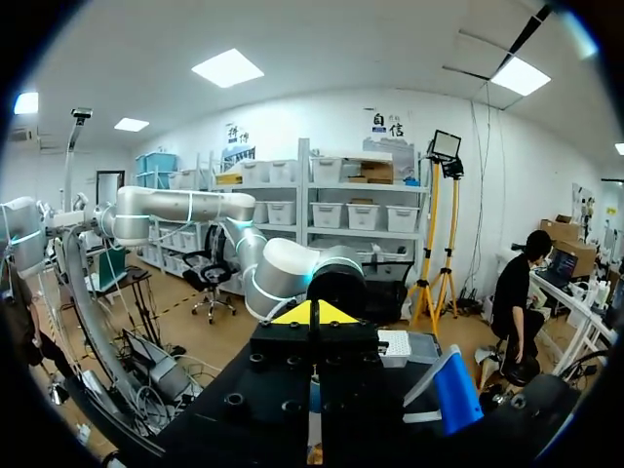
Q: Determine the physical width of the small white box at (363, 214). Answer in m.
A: 0.253m.
